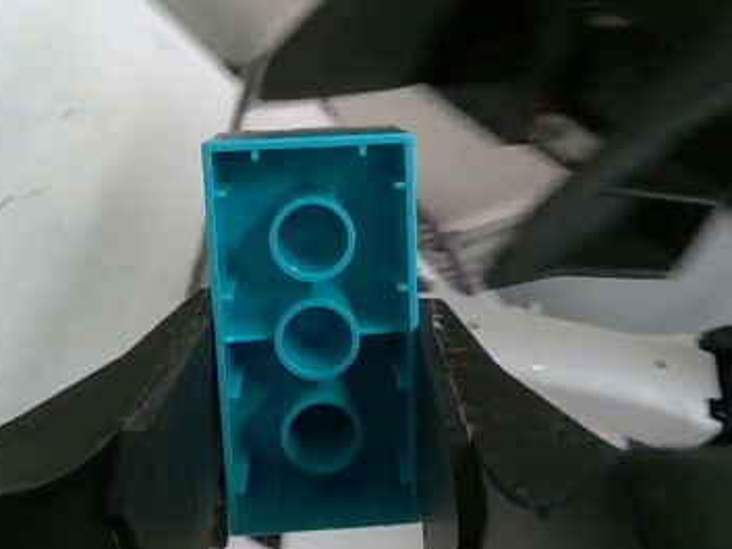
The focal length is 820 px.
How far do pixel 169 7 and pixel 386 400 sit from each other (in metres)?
0.61

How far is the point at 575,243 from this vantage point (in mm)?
193

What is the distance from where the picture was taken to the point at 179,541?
0.10 meters

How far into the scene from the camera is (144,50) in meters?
0.59

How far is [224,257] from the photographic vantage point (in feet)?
0.43

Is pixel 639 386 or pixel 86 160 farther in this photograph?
pixel 86 160

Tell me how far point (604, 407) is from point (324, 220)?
395mm

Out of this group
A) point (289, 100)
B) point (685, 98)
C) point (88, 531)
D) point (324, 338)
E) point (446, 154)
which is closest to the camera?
point (88, 531)

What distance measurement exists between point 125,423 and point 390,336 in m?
0.06

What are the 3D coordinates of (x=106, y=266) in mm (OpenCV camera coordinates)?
(-162, -6, 507)

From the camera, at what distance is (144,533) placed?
0.275 ft

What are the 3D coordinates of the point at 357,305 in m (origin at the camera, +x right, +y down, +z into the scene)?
(-0.001, 0.005, 0.132)

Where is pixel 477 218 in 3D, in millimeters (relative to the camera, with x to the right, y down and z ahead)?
(120, -61, 878)

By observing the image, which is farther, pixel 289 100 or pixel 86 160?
pixel 86 160

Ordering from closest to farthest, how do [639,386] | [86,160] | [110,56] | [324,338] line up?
[324,338] < [639,386] < [86,160] < [110,56]

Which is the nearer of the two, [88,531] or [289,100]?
[88,531]

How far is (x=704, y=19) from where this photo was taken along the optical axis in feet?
0.67

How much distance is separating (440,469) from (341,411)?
4.4cm

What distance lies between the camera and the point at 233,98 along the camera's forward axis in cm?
66.2

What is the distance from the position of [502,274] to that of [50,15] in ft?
1.48

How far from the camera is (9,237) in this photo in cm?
45.3

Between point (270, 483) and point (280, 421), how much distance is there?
0.41 inches

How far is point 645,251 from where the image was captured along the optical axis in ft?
0.72
